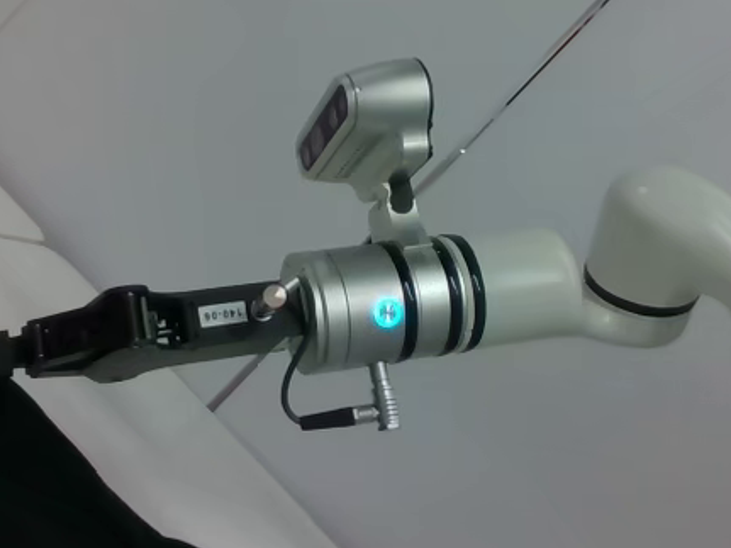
Estimate how far from the lens point (x=263, y=143) is. In inches, please. Leave out the unit.
Answer: 34.0
distance camera point (x=262, y=382)
In inches, please. Leave out the unit.
Answer: 33.9
How far away does point (x=87, y=68) sit from the point where this was shot? In inches, please. Leave out the unit.
Answer: 35.0
quick q: point (x=728, y=531) under 14 inches from the cam? Reply YES or NO.
Answer: NO
